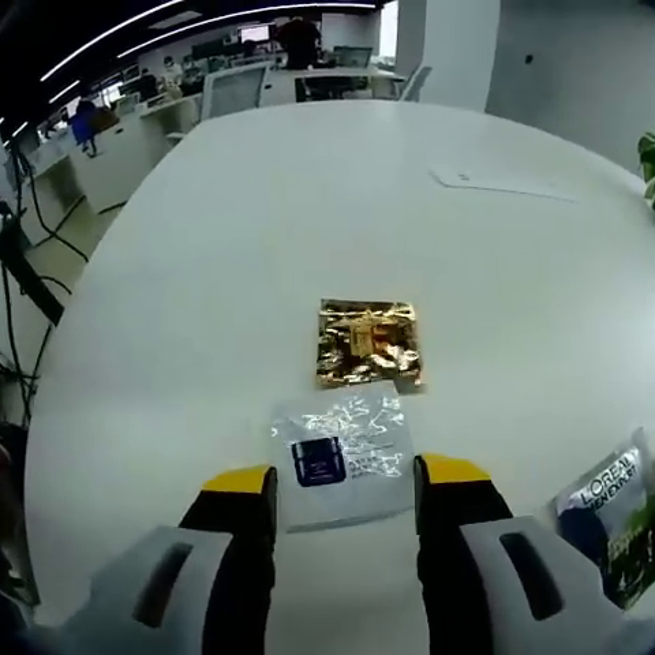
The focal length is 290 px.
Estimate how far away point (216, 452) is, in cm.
13.7
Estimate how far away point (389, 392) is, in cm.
13.9
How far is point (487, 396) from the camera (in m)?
0.155
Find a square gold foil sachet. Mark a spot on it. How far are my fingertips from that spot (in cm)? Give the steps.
Where the fingertips would meet: at (338, 437), depth ≈ 12.4 cm
Square gold foil sachet: at (367, 344), depth ≈ 17.7 cm
Forward = object depth - fingertip depth = 17.7 - 12.4 = 5.3 cm
Right of the fingertips ≈ 1.7 cm
Down from the fingertips ≈ -3.9 cm
Distance = sqrt(forward^2 + right^2 + down^2) = sqrt(5.3^2 + 1.7^2 + (-3.9)^2) = 6.8 cm
